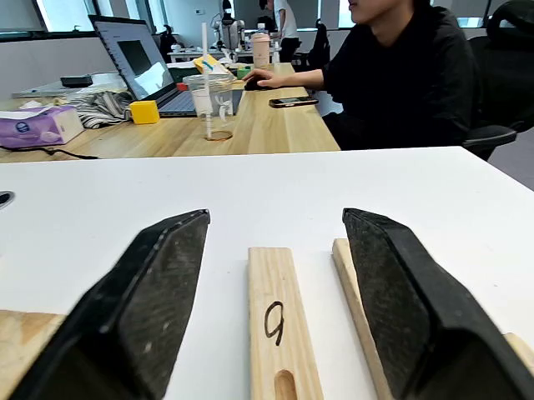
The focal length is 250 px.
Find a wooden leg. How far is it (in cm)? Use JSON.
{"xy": [284, 374], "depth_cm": 13.4}
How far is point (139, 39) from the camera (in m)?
0.788
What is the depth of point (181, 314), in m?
0.074
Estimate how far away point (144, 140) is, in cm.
56.6
